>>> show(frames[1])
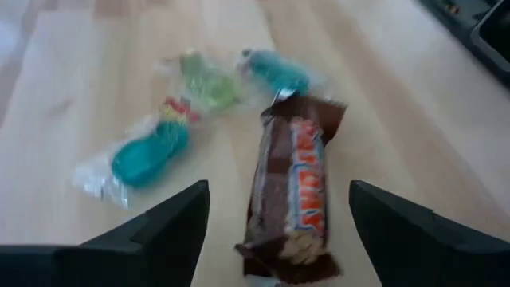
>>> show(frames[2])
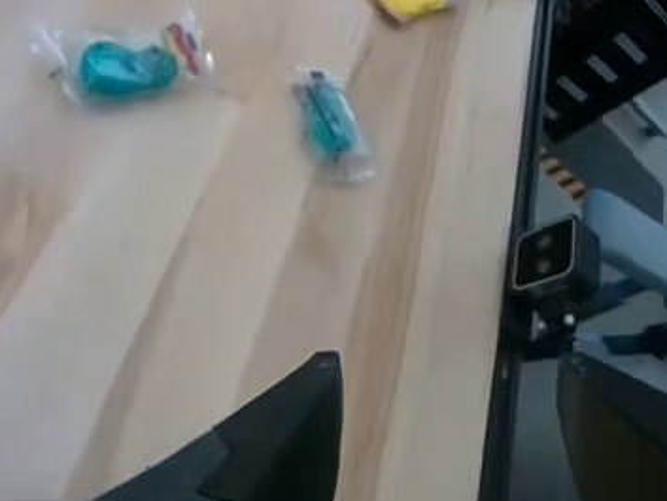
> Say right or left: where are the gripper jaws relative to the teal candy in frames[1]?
right
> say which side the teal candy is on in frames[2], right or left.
left
